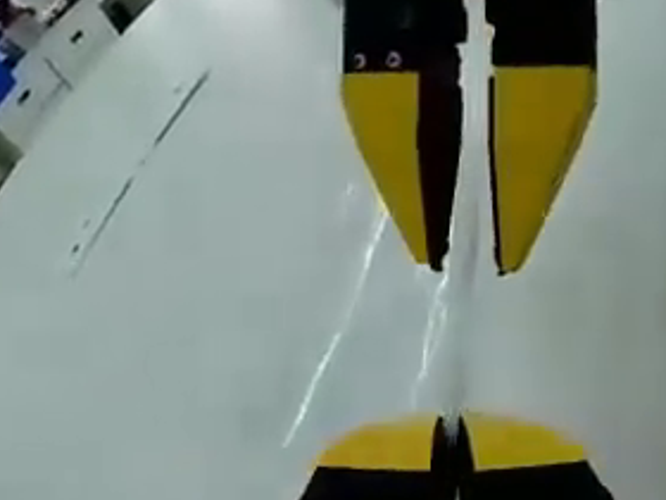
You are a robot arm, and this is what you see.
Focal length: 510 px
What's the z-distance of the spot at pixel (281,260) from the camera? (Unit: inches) 13.2 in
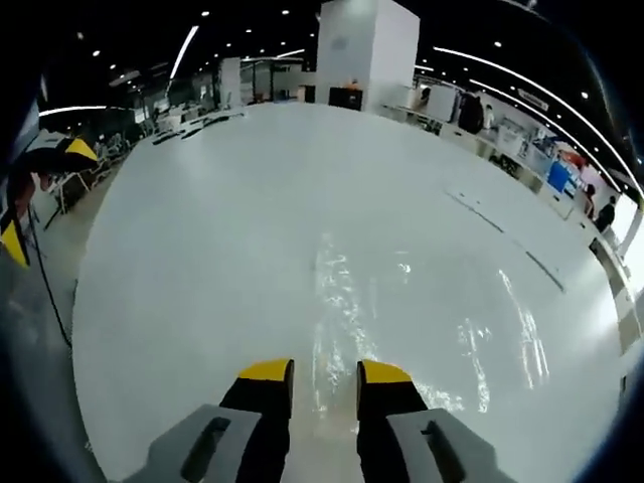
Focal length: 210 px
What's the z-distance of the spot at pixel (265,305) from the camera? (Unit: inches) 6.2 in
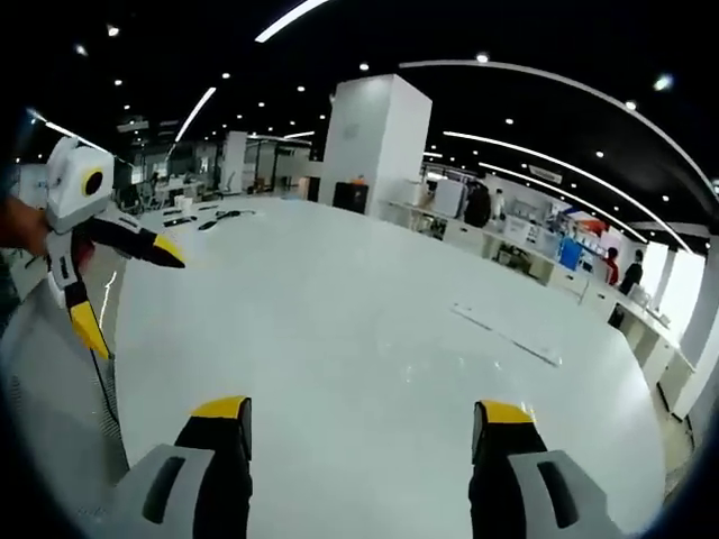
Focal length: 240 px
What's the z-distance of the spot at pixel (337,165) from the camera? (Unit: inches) 106.0 in
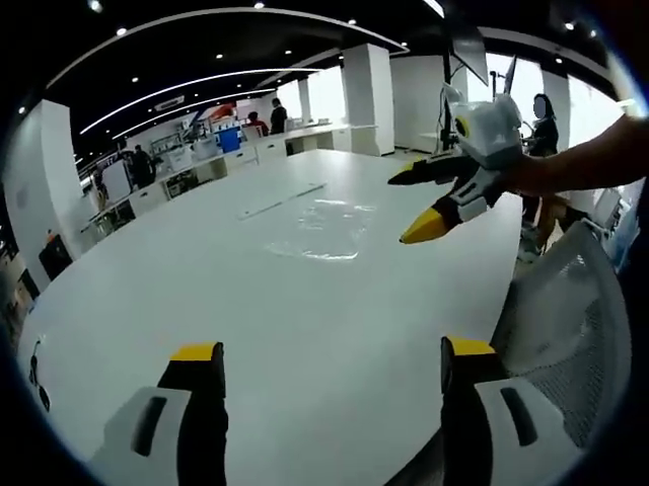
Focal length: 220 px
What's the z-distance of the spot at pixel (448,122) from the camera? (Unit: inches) 31.4 in
